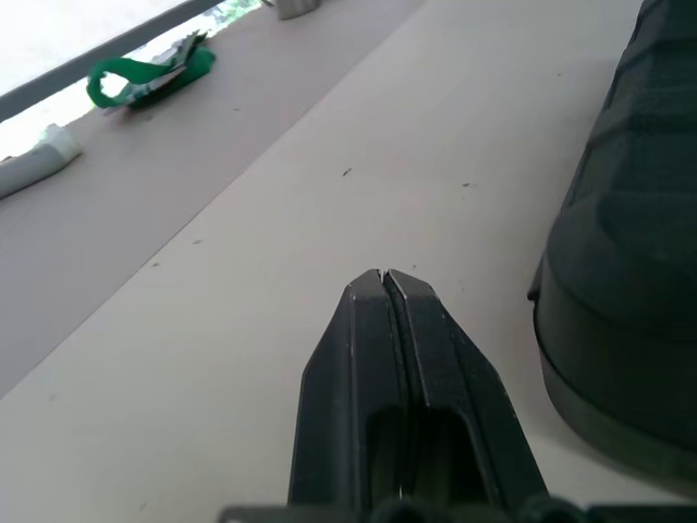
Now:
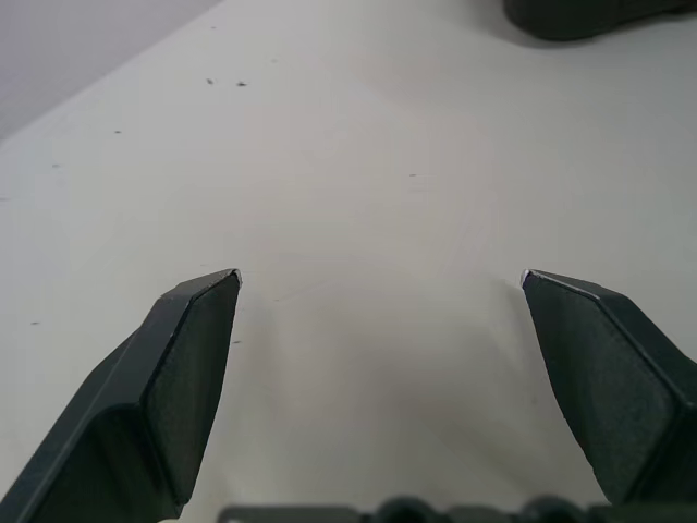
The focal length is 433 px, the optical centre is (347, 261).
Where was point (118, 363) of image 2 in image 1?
on the gripper
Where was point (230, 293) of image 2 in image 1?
on the gripper
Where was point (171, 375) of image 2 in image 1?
on the gripper
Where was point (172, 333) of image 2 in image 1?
on the gripper
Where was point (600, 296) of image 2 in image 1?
on the gripper
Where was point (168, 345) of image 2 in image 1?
on the gripper
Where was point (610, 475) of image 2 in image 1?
on the gripper
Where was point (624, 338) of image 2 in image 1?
on the gripper
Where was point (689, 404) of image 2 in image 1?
on the gripper
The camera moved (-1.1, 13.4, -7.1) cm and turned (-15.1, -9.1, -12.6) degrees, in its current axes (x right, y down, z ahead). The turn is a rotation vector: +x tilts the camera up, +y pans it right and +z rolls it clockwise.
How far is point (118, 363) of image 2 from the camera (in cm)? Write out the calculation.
In image 1: it moves with the camera, so can't triangulate
Depth ≈ 6.4 cm
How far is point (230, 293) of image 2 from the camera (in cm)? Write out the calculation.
In image 1: it moves with the camera, so can't triangulate
Depth ≈ 9.4 cm
